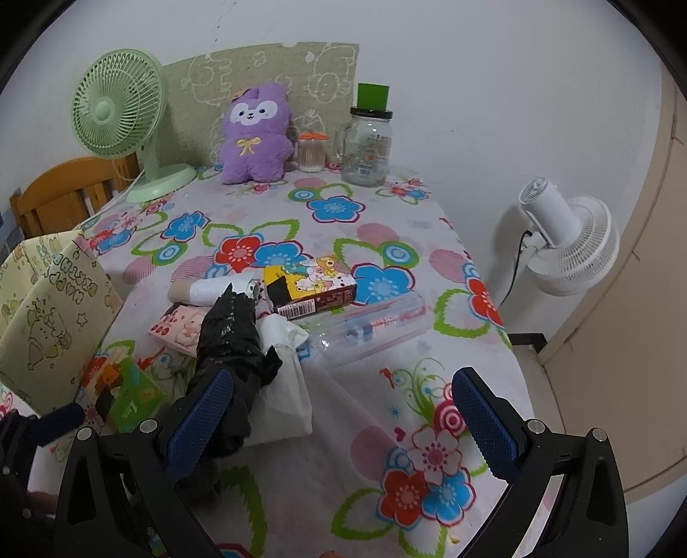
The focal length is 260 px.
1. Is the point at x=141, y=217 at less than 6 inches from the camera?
no
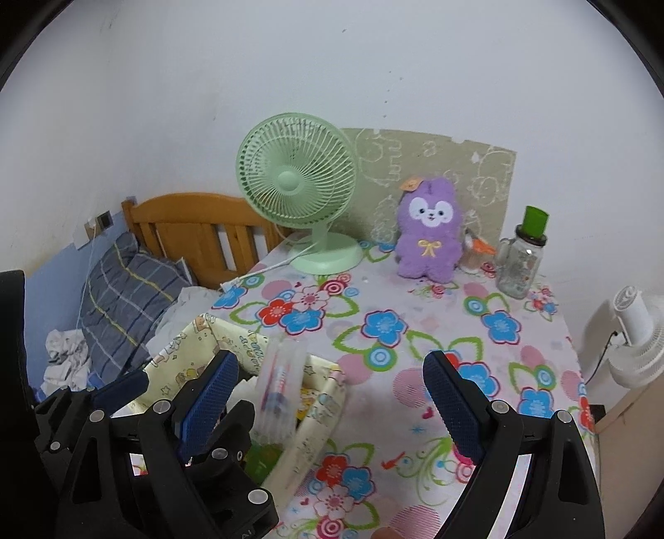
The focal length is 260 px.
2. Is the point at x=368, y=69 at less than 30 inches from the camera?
yes
